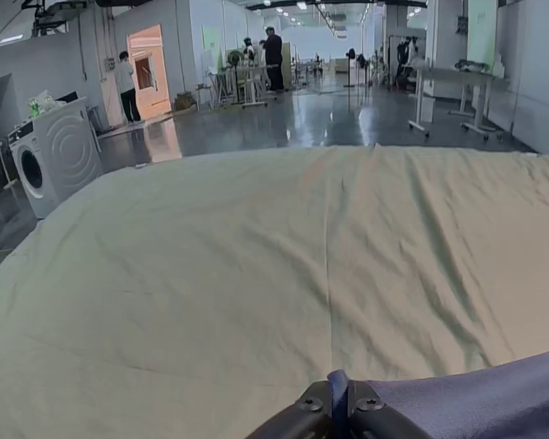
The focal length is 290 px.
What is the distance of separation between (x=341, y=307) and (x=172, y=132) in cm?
474.0

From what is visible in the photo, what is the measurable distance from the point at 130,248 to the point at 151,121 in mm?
6167

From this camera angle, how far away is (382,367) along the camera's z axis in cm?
23.6

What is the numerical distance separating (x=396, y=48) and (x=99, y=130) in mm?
7179

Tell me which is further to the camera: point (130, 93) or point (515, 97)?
point (130, 93)

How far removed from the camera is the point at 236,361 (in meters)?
0.275

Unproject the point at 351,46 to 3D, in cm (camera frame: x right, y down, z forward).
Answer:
(156.6, -412.4, 593.6)

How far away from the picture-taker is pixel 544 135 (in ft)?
6.286

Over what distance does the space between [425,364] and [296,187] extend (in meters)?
0.453

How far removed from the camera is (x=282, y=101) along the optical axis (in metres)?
5.357

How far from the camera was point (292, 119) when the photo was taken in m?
3.896

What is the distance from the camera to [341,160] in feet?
2.423

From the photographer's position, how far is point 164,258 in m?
0.458

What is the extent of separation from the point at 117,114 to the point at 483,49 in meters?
7.404

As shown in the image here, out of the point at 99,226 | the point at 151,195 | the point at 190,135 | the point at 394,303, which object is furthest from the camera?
the point at 190,135

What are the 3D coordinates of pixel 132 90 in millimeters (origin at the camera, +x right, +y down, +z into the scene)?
(-3271, -2902, 5780)

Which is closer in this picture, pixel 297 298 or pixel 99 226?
pixel 297 298

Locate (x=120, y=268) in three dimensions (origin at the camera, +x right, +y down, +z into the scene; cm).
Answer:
(-26.8, 7.4, 45.9)

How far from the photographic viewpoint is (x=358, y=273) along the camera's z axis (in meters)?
0.356

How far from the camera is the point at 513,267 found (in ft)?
1.022

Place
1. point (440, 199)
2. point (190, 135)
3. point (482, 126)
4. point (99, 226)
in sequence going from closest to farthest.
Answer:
point (440, 199) → point (99, 226) → point (482, 126) → point (190, 135)

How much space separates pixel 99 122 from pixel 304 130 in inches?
218.41

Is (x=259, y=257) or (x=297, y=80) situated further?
(x=297, y=80)
